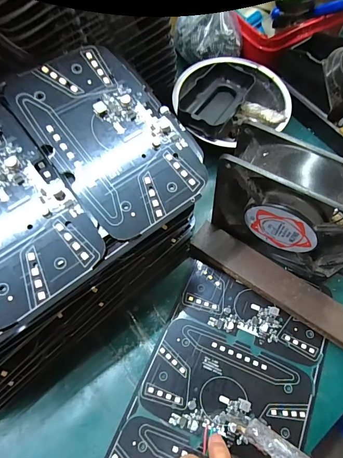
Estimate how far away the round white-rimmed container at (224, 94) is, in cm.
34.9
